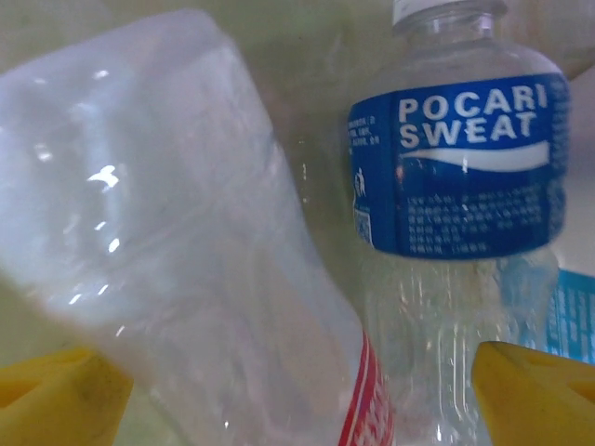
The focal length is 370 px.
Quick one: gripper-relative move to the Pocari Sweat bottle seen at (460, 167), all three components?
Right: 3.8 centimetres; up: 4.1 centimetres; forward: 1.5 centimetres

